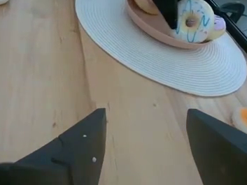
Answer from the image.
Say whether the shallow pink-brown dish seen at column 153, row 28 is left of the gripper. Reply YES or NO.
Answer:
NO
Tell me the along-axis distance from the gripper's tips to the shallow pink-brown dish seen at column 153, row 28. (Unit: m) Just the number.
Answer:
0.306
